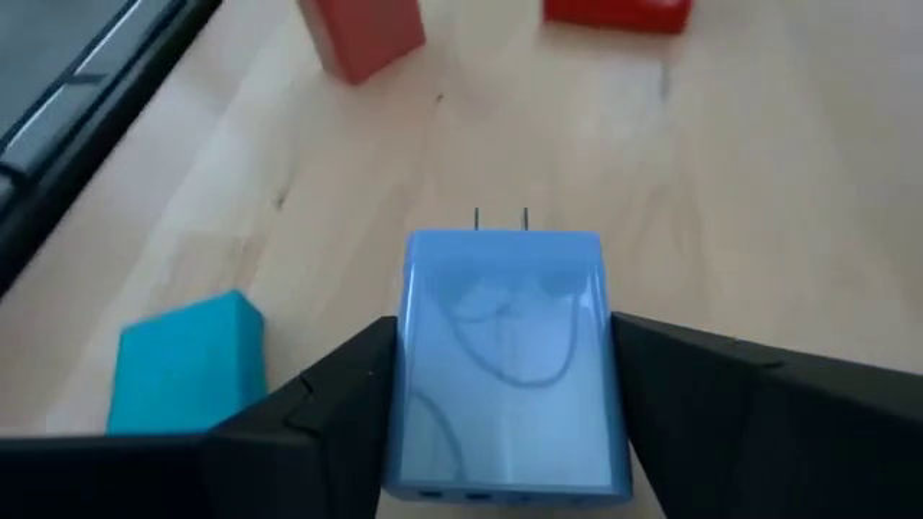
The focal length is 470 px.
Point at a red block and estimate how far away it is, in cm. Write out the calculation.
Position in the image: (367, 30)
Edges: (315, 41), (424, 41)
Apparent size = 424 - 315 = 109 px
Real size ≈ 4.8 cm
Distance = focal length × real size / apparent size = 470 × 4.8 / 109 = 20.7 cm
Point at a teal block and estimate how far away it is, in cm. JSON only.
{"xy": [191, 366], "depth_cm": 12.0}
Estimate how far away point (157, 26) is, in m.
0.254
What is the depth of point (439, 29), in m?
0.221
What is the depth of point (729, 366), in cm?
6.5
